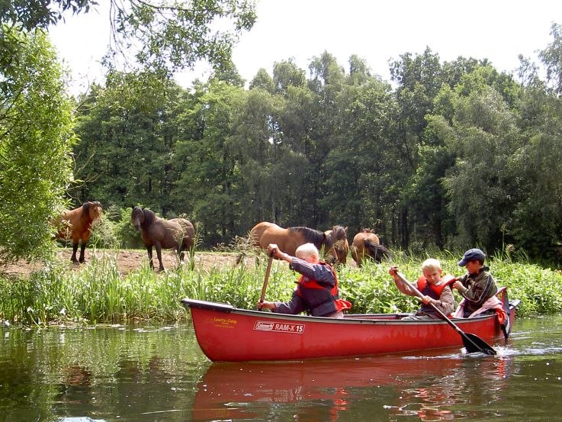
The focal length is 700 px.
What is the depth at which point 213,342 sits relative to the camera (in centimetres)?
798

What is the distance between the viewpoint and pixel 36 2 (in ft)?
22.2

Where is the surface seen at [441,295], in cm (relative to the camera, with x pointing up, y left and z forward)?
(-118, -223, 980)

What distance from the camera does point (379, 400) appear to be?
630 cm

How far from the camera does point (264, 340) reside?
8147mm

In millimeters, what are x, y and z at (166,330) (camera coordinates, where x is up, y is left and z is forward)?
(-1937, 1850, 11251)

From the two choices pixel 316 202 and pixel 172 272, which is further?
pixel 316 202

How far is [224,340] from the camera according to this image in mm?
7999

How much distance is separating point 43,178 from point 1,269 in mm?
2013

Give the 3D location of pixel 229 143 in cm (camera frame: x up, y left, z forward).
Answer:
(439, 336, 4513)

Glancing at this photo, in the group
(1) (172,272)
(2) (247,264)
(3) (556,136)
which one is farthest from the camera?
(3) (556,136)

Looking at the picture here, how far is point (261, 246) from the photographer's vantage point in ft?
60.7

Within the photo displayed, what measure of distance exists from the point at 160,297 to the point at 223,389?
5.70 meters

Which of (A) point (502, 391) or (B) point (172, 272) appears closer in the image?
(A) point (502, 391)

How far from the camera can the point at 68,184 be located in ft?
38.5

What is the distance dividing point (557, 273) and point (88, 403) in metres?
15.3

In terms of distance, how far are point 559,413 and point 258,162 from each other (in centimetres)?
3976

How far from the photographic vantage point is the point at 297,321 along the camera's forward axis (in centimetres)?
818

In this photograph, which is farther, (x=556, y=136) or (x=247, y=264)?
(x=556, y=136)

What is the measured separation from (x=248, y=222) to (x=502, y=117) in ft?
57.3

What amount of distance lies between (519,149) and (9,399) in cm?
3195

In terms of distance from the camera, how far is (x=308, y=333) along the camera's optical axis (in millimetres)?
8359

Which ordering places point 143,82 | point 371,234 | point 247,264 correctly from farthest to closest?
1. point 371,234
2. point 247,264
3. point 143,82
